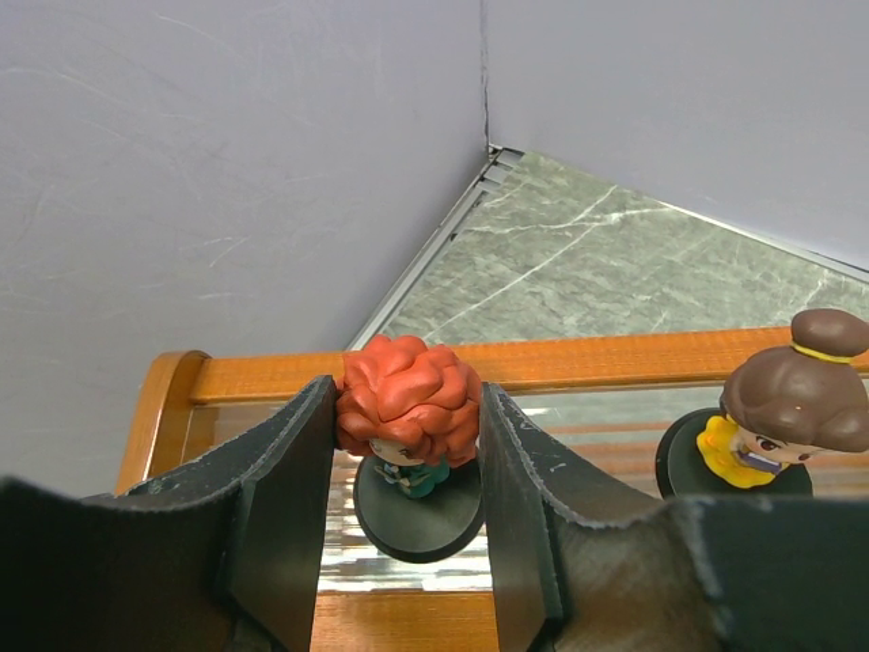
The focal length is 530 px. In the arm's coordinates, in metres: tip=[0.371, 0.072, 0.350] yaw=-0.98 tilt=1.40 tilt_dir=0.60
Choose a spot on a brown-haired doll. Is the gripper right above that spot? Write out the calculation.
Brown-haired doll: at (794, 409)
Where the gripper would land: (411, 392)
Offset right in the picture ≈ 0.095 m
Offset up in the picture ≈ -0.012 m
Picture right, in the arm's axes = (cos(yaw), sin(yaw)) = (cos(-0.98), sin(-0.98)) = (0.557, -0.830)
Picture up, in the arm's axes = (-sin(yaw), cos(yaw)) = (0.830, 0.557)
Move = offset right × picture right + offset up × picture up = 0.095 × (0.557, -0.830) + (-0.012) × (0.830, 0.557) = (0.043, -0.086) m
New position = tip + move = (0.371, 0.072) + (0.043, -0.086) = (0.414, -0.014) m
Distance to move = √(0.043² + (-0.086)²) = 0.096 m
Lined up (within 0.02 m)? 0.096 ≥ 0.02, so no
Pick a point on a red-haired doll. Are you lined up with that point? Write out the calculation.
Red-haired doll: at (409, 409)
Where the gripper would land: (411, 392)
Offset right in the picture ≈ 0.001 m
Offset up in the picture ≈ -0.011 m
Picture right, in the arm's axes = (cos(yaw), sin(yaw)) = (cos(-0.98), sin(-0.98)) = (0.557, -0.830)
Picture up, in the arm's axes = (-sin(yaw), cos(yaw)) = (0.830, 0.557)
Move = offset right × picture right + offset up × picture up = 0.001 × (0.557, -0.830) + (-0.011) × (0.830, 0.557) = (-0.009, -0.007) m
New position = tip + move = (0.371, 0.072) + (-0.009, -0.007) = (0.362, 0.065) m
Distance to move = √((-0.009)² + (-0.007)²) = 0.011 m
Lined up (within 0.02 m)? 0.011 < 0.02, so yes
